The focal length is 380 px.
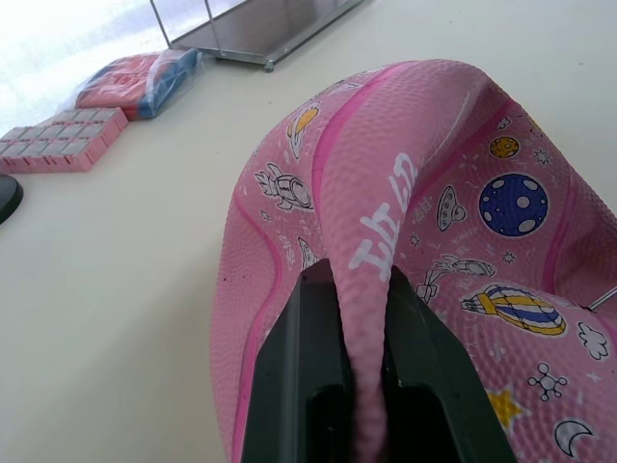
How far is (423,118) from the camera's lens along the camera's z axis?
0.286ft

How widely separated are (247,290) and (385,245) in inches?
3.24

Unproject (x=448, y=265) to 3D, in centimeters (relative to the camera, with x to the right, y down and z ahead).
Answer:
(5.0, 1.3, 13.8)

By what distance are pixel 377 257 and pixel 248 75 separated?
463 millimetres

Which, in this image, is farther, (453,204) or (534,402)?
(453,204)

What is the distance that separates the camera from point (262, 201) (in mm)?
126

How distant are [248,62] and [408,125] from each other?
1.581 feet

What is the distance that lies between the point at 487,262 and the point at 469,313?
0.124 feet

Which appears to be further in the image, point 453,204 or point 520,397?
point 453,204

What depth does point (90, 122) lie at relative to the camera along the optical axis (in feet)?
1.357

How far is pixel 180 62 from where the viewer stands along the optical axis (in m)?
0.488

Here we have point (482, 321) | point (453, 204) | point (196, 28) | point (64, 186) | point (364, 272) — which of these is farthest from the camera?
point (196, 28)

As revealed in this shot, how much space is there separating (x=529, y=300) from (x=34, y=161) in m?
0.436

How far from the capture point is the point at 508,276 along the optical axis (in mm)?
139

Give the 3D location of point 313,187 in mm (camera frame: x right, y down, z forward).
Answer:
(1, -8, 79)

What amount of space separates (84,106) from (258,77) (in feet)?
0.679

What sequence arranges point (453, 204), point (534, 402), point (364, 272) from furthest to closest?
1. point (453, 204)
2. point (534, 402)
3. point (364, 272)

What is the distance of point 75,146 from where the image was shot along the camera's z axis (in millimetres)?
380

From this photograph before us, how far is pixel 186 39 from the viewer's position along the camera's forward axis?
55.7cm

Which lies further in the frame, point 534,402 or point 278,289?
point 278,289

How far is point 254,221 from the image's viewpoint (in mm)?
133

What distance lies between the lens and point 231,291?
143 millimetres

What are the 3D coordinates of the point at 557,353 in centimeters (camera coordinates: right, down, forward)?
(6.3, 3.2, 9.6)
